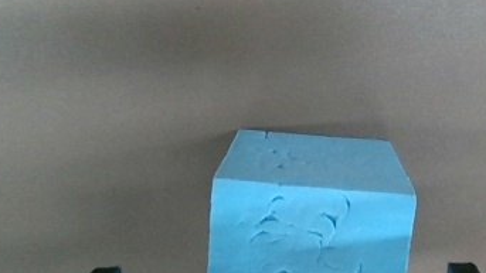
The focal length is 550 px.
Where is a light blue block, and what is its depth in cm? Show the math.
Pixel: (313, 211)
Endpoints: (209, 242), (407, 257)
Apparent size = √((407 - 209)² + (257 - 242)²) = 199 px
True size ≈ 6.0 cm
Distance from the camera = focal length × true size / apparent size = 550 × 6.0 / 199 = 16.6 cm
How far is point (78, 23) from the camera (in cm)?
20.8
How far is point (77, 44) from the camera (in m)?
0.209
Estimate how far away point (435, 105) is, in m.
0.217
